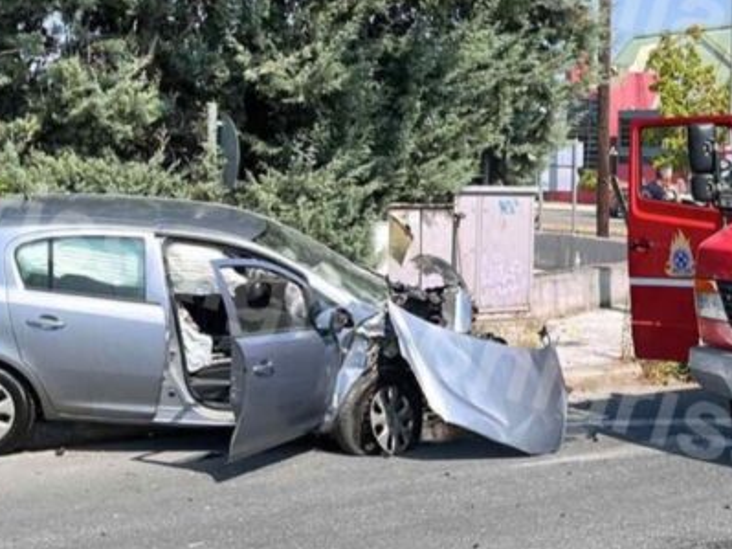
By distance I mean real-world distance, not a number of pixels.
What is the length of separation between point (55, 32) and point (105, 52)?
457 mm

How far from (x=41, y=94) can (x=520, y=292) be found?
221 inches

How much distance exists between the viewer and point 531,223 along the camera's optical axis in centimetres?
1391

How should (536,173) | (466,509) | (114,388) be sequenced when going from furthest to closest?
(536,173) → (114,388) → (466,509)

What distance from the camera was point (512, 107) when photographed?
1368 cm

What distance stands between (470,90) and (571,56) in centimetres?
181

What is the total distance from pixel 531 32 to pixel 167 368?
7.14 m

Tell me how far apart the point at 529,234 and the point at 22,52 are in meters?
5.76

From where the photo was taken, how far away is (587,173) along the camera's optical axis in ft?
172

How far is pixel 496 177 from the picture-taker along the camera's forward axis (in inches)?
566

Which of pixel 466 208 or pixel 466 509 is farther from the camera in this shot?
pixel 466 208

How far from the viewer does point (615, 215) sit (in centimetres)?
3964

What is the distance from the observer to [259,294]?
8174 mm

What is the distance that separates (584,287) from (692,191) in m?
6.55

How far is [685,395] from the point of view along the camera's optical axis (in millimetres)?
10644

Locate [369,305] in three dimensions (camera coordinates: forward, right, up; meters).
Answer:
(8.10, 0.03, -0.19)

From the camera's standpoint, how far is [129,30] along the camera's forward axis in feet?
37.3

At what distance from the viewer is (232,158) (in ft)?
34.4

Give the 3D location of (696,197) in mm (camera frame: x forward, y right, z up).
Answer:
(8578, 2250, 522)

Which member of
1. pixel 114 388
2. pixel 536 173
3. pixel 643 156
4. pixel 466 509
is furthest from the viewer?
pixel 536 173

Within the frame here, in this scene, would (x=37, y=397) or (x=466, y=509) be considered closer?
(x=466, y=509)

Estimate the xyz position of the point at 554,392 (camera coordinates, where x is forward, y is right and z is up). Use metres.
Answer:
(8.41, 1.24, -0.77)

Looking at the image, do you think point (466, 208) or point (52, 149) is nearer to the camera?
point (52, 149)
